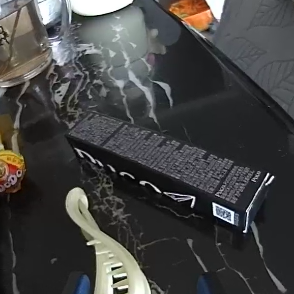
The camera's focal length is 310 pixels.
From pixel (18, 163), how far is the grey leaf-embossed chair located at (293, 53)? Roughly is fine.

35 centimeters

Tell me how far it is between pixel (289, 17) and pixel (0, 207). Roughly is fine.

40 centimeters

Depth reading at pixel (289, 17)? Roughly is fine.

37 centimeters

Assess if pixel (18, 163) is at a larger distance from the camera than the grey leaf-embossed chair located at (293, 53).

no

